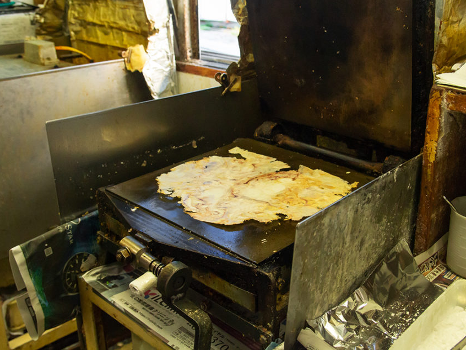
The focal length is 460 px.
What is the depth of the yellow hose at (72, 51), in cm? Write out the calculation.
Edges: (54, 47), (93, 61)
Actual span ~ 24.5 cm
Span in the image = sqrt((93 - 54)**2 + (61 - 47)**2) = 41 px
Depth = focal length * actual span / span in the image = 460 * 24.5 / 41 = 274.9 cm
